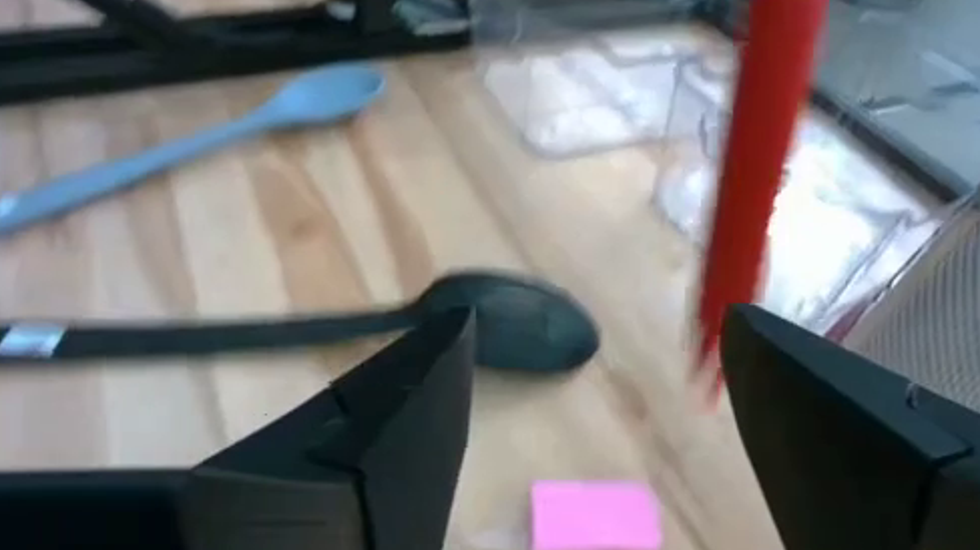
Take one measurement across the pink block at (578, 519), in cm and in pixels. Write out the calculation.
Physical size ≈ 6.0 cm
Edge pixels: (531, 519), (659, 519)
Apparent size = 659 − 531 = 128 px
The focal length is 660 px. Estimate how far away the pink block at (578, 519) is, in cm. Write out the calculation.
Depth = focal length × physical size / apparent size = 660 × 6.0 / 128 = 30.9 cm
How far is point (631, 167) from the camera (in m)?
0.505
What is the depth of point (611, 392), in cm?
35.3
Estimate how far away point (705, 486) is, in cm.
32.2
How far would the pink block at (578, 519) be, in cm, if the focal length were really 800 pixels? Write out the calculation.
Depth = focal length × physical size / apparent size = 800 × 6.0 / 128 = 37.5 cm
